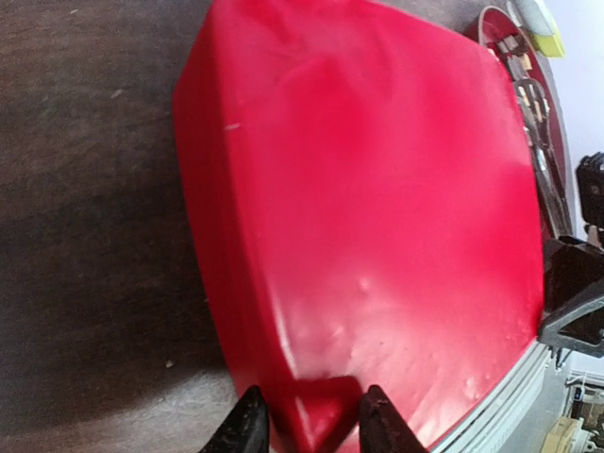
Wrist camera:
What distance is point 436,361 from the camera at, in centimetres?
10.4 centimetres.
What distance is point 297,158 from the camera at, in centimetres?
7.9 centimetres.
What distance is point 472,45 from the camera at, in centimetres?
13.2 centimetres.
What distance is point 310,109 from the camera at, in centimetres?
8.2 centimetres.
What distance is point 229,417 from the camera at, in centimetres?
7.2 centimetres.
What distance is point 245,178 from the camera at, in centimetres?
7.3 centimetres.
